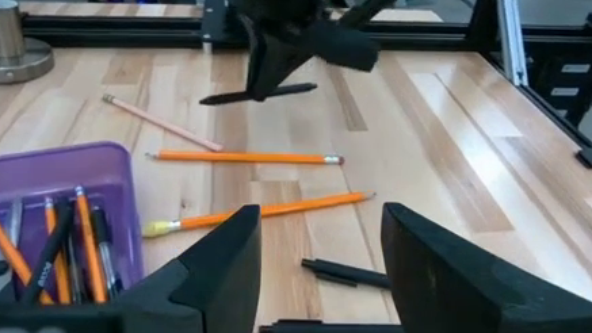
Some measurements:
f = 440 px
Measure the straight-line distance from the spot at x=310, y=221 to the spot at x=83, y=201. Answer in inches.
Roughly 7.4 in.

Straight-line distance, the spot at x=542, y=163 to the spot at x=417, y=196 in inches?
Roughly 6.4 in in a straight line.

Please estimate how far the spot at x=237, y=317 lies from the spot at x=378, y=73. Answer in inches.
It comes to 22.4 in.

Could you estimate how far the spot at x=417, y=196 is from the camera in inches?
The camera is 16.1 in from the spot at x=417, y=196.

How much distance separates the camera from the spot at x=378, y=73 in inches?
Close to 24.0 in.

